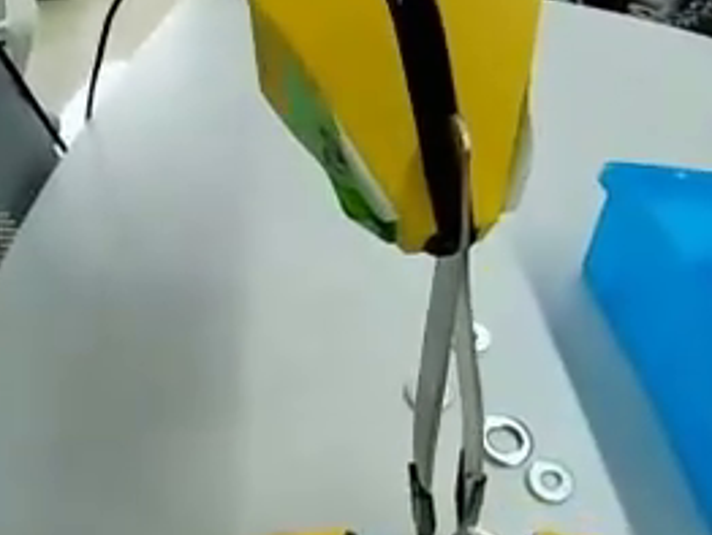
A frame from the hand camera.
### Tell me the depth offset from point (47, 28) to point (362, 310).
-105.5 inches

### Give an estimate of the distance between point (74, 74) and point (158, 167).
97.6 inches

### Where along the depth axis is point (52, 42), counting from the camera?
106.3 inches

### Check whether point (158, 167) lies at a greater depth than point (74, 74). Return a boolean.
false

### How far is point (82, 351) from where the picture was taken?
7.5 inches

